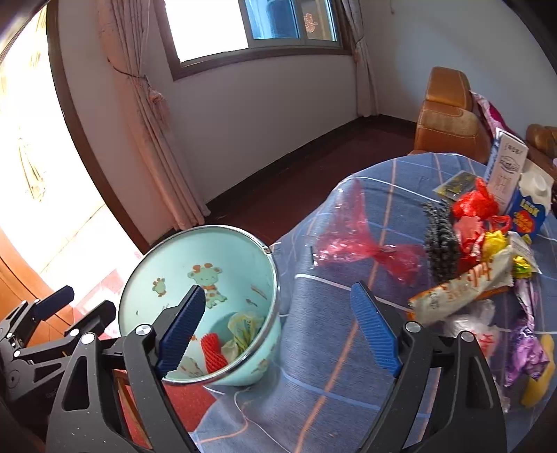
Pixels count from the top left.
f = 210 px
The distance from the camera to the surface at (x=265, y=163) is 1.49 metres.
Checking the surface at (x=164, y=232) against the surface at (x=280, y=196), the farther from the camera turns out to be the surface at (x=280, y=196).
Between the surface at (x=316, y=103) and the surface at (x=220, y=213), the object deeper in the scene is the surface at (x=316, y=103).
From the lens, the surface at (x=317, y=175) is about 1.54 metres away.
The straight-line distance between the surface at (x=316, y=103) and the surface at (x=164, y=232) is 1.53 metres.
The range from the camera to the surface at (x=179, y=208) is 1.00 metres.
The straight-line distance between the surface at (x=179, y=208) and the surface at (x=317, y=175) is 1.00 metres.
